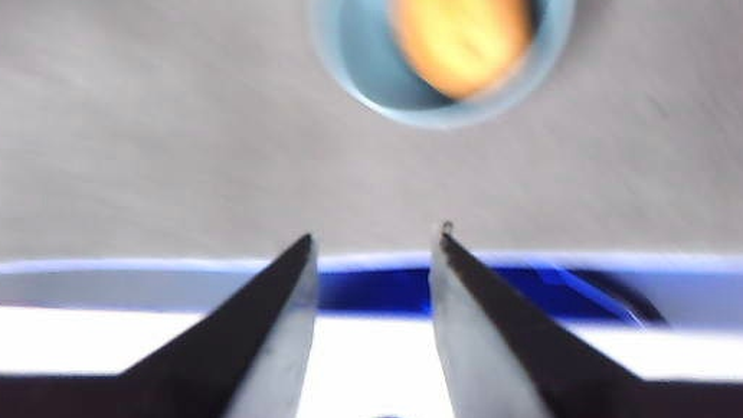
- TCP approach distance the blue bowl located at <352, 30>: 21.0 centimetres
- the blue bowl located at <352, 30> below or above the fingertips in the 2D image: above
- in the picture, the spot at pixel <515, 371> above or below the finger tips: below
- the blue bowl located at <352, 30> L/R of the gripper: left
